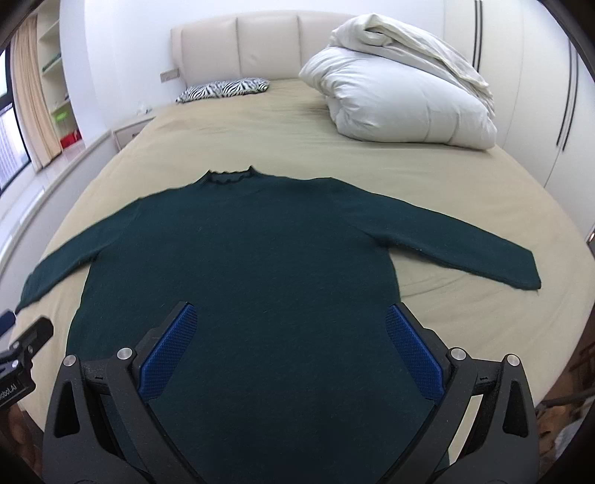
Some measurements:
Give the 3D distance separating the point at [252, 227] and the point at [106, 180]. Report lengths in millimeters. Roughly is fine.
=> approximately 546 mm
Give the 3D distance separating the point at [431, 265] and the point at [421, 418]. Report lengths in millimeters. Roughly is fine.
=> approximately 207 mm
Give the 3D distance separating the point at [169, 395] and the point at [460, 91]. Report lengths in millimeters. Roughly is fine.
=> approximately 984 mm
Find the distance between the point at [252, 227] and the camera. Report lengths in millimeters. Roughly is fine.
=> approximately 329 mm
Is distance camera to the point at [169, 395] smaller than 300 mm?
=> yep
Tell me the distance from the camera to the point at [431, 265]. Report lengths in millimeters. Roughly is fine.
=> approximately 286 mm
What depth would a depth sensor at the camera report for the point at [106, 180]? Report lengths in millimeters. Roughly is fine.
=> approximately 501 mm
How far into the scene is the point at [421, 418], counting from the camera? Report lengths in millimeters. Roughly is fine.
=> approximately 148 mm
